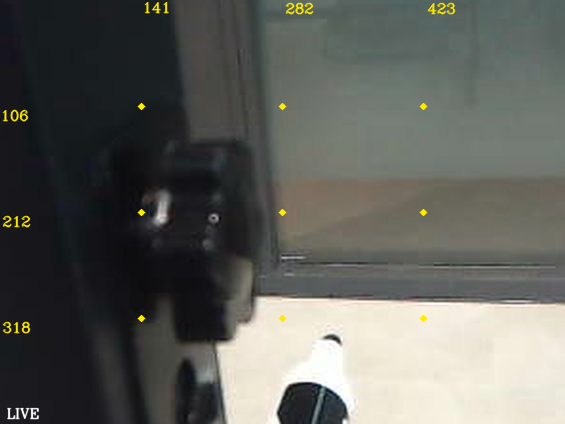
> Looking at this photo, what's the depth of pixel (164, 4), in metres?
around 0.10 m
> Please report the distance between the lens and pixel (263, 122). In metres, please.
around 1.81 m
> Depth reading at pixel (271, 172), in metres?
around 1.87 m
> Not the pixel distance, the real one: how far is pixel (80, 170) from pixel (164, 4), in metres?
around 0.03 m
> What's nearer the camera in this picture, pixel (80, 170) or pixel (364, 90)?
pixel (80, 170)
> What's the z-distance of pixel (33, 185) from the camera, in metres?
around 0.08 m
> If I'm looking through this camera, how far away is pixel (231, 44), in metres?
around 1.70 m
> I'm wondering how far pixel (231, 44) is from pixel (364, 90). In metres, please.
around 0.28 m
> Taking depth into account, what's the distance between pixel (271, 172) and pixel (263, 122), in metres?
around 0.12 m
